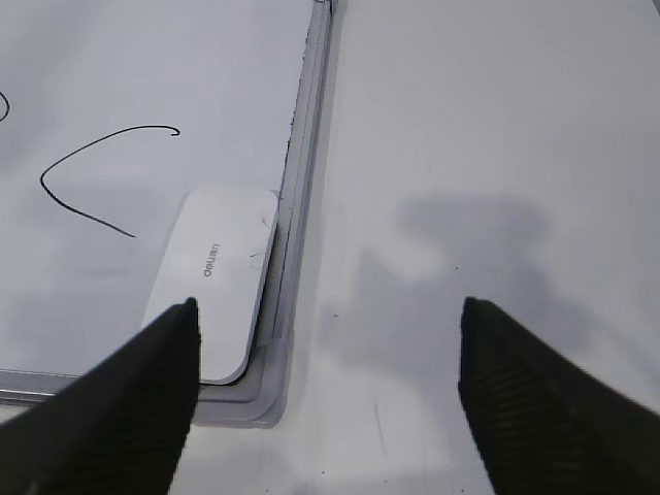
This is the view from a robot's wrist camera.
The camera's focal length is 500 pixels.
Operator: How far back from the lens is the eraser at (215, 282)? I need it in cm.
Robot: about 29.5 cm
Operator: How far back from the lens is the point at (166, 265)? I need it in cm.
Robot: about 30.3 cm
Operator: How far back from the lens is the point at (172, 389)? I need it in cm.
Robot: about 9.9 cm
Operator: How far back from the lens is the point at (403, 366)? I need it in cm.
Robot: about 30.8 cm
